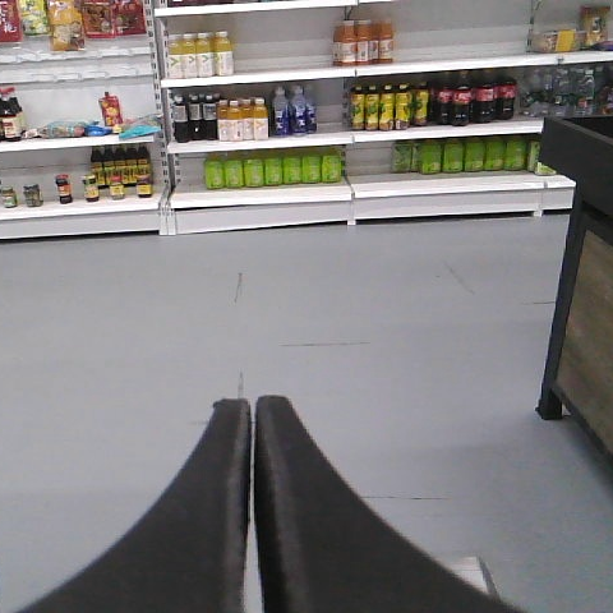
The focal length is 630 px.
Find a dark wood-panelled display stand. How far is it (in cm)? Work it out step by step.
Pixel: (600, 364)
Edge pixels: (597, 118), (597, 438)
Size in the image = 438 - 118 = 320 px
Physical size ≈ 69.1 cm
Distance from the camera = focal length · physical size / size in the image = 630 · 69.1 / 320 = 136.0 cm
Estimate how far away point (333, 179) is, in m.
3.23
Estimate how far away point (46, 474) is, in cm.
155.6
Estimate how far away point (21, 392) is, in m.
1.90
